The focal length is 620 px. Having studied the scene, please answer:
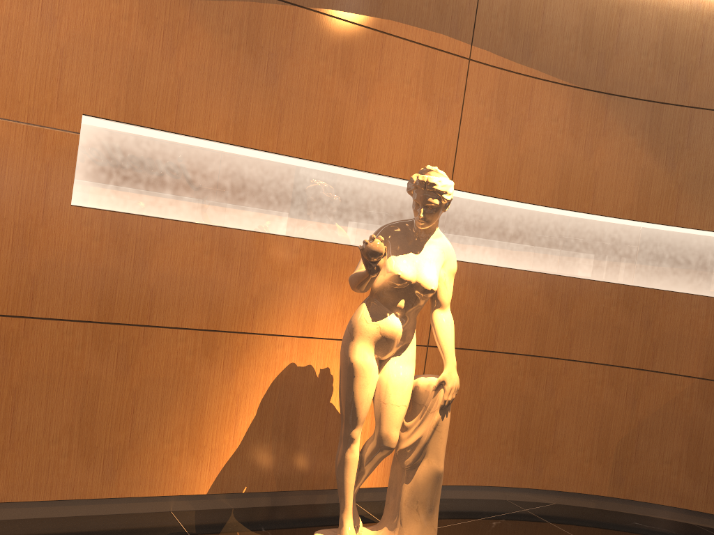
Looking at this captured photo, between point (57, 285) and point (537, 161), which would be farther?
point (537, 161)

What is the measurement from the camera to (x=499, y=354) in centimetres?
376

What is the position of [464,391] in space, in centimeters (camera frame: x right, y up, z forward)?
(64, -74, 370)

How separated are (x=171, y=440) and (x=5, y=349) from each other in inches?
33.7

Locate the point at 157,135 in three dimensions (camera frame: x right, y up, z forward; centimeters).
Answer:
(-93, 61, 287)

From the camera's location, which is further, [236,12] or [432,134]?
[432,134]

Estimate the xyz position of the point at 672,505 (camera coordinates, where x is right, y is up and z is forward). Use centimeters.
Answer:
(199, -150, 389)

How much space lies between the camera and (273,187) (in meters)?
3.13

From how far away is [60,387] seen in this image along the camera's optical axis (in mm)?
2789

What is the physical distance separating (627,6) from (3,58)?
344 centimetres

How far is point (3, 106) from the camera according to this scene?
2603mm

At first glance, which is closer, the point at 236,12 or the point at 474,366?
the point at 236,12

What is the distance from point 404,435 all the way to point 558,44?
2.49m

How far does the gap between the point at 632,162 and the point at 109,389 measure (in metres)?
3.25

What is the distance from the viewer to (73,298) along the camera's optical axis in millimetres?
2780

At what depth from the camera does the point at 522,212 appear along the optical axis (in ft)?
12.3

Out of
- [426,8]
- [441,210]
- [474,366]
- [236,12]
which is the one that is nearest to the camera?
[441,210]

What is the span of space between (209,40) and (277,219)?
2.99 feet

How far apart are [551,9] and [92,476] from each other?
357 centimetres

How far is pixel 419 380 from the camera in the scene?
2876 millimetres

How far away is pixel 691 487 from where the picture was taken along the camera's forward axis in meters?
3.88

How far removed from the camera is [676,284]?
12.7 ft

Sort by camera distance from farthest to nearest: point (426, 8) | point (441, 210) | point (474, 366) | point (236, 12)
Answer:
point (474, 366) > point (426, 8) > point (236, 12) > point (441, 210)
